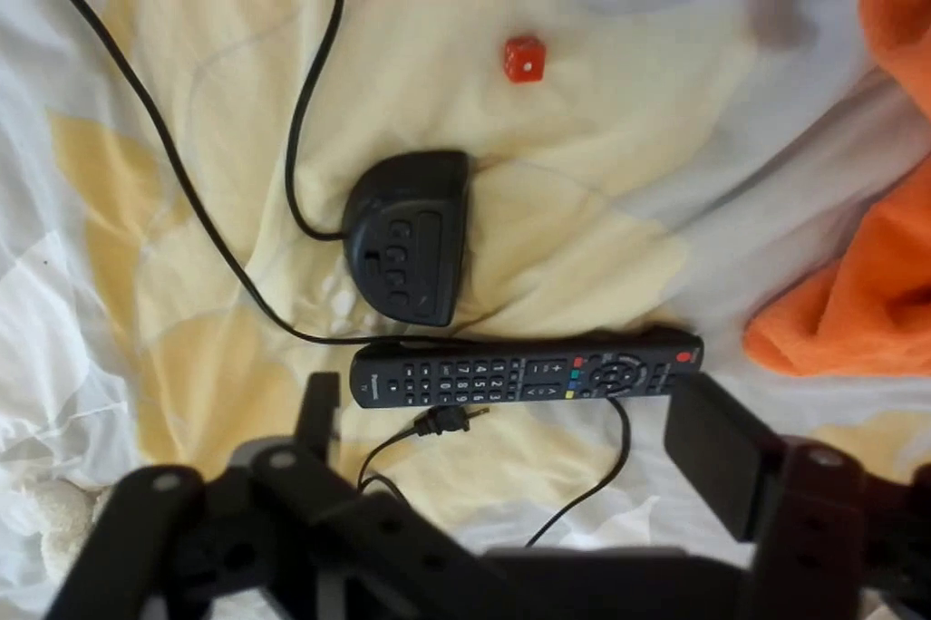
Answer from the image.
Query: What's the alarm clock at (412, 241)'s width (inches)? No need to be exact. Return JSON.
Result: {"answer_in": 3}
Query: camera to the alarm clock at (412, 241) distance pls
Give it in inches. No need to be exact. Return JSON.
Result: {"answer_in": 14}
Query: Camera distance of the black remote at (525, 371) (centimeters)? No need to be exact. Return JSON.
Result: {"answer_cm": 41}
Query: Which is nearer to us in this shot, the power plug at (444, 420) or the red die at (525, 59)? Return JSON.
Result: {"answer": "red die"}
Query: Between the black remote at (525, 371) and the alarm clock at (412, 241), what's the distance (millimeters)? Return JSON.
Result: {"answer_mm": 115}
